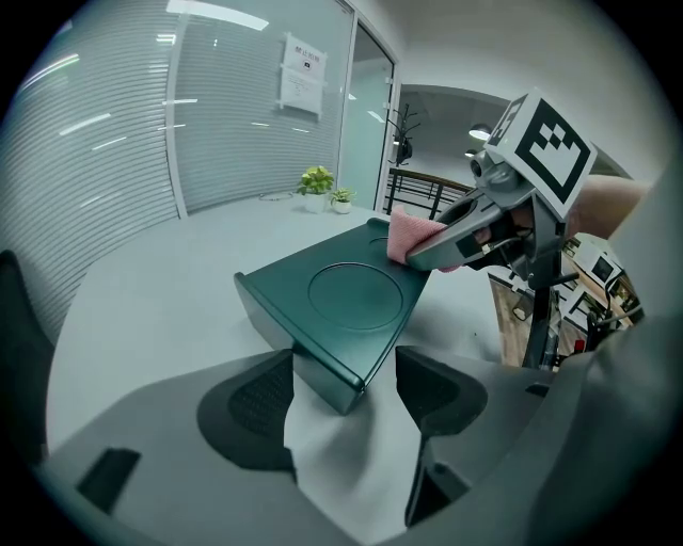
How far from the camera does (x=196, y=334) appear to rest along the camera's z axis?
0.146m

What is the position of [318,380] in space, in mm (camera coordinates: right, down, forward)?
(-16, 72, 96)

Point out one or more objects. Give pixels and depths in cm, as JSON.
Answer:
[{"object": "cloth", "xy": [409, 238], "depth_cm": 15.5}]

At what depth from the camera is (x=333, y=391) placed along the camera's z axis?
8.8 centimetres

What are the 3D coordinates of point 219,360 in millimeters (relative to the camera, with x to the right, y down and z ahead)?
(-125, 91, 129)

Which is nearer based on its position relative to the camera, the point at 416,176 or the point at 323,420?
the point at 323,420

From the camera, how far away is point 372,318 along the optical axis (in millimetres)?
113

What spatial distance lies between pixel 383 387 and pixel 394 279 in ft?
0.338

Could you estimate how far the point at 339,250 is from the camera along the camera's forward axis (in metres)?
0.192

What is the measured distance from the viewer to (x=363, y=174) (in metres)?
1.595

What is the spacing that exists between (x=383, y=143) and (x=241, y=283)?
221.7 cm

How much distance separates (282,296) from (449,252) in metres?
0.147

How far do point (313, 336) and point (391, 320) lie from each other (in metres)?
0.056

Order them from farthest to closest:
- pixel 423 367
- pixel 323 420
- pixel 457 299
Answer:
pixel 457 299, pixel 323 420, pixel 423 367

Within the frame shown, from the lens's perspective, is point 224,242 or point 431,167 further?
point 431,167

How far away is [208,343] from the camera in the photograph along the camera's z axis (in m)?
0.141

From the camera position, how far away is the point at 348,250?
19.4 cm

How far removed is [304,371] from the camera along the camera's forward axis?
11.0cm
